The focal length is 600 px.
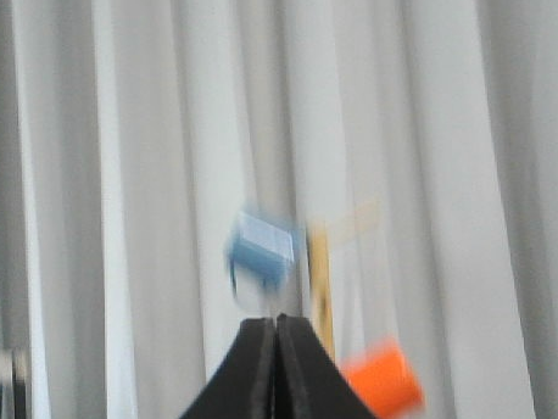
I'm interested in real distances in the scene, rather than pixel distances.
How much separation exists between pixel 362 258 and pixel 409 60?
26.3 centimetres

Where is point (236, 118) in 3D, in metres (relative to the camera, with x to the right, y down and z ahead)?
(-0.056, -0.120, 0.796)

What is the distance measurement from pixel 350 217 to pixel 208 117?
0.23 metres

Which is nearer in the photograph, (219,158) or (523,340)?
(523,340)

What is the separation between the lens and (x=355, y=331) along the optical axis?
2.473ft

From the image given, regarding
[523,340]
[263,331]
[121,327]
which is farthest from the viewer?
[121,327]

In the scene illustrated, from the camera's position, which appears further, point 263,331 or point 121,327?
point 121,327

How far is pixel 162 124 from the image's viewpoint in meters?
0.83

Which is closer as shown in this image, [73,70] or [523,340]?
[523,340]

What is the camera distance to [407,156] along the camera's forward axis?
779 mm

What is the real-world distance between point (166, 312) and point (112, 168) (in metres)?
0.21

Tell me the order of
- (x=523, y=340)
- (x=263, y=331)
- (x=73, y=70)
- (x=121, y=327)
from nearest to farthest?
(x=263, y=331) < (x=523, y=340) < (x=121, y=327) < (x=73, y=70)

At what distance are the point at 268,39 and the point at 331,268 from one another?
323 millimetres

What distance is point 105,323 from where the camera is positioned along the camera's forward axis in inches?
32.01

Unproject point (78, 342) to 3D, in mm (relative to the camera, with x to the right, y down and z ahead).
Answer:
(-277, 184, 828)

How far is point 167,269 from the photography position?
823 millimetres

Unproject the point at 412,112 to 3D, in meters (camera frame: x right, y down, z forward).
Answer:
(0.172, -0.125, 0.780)

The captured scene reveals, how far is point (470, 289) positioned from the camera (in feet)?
2.43

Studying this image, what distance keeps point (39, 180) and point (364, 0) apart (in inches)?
19.54

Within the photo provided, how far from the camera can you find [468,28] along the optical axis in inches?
29.42

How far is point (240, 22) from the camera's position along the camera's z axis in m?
0.81

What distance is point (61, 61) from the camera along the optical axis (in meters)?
0.84

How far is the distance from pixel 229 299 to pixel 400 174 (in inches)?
10.89
